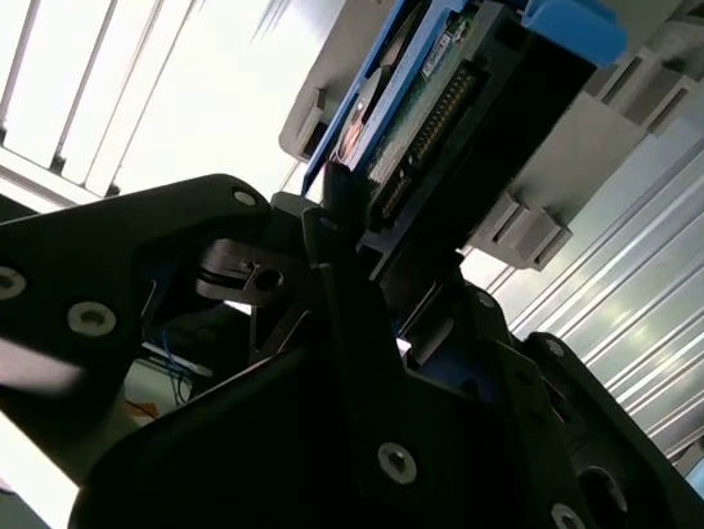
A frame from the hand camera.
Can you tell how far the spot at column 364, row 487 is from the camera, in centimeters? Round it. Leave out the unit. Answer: 6
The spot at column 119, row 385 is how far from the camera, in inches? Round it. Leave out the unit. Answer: 3
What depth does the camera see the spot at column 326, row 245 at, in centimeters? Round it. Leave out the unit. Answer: 11
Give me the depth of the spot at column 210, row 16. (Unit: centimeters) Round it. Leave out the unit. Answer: 29
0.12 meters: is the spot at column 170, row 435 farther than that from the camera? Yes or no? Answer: no
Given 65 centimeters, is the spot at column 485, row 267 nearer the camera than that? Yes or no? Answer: yes
